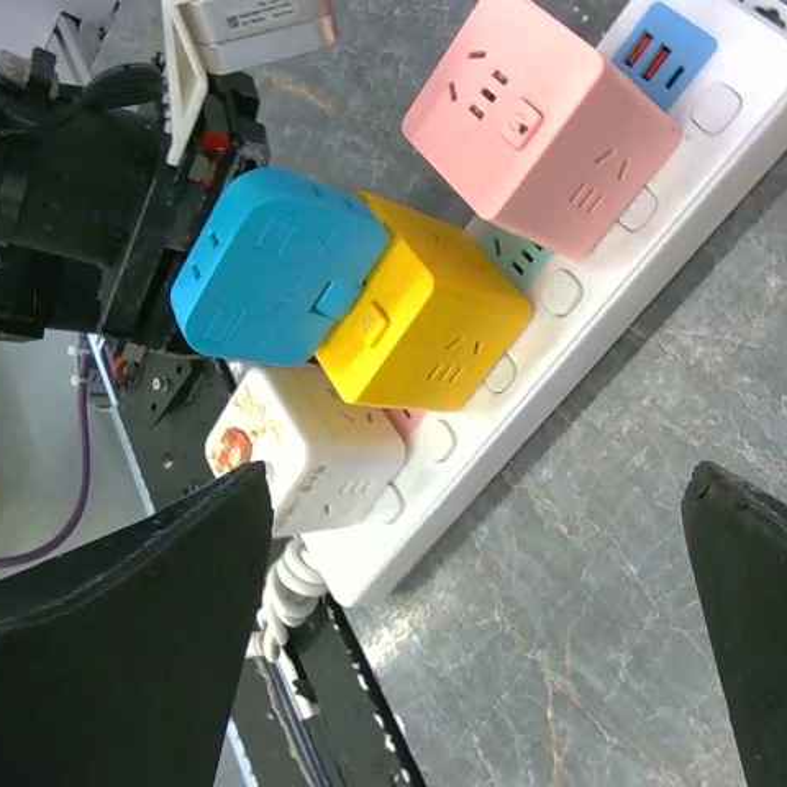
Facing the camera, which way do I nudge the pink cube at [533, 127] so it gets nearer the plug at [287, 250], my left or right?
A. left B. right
B
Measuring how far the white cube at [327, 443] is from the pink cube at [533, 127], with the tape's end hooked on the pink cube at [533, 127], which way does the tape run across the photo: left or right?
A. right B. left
B
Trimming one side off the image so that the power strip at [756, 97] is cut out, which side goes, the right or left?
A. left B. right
B
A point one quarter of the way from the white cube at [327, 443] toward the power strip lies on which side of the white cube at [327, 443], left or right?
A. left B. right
B
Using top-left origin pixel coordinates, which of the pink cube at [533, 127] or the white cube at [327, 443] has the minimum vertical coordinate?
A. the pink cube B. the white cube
A
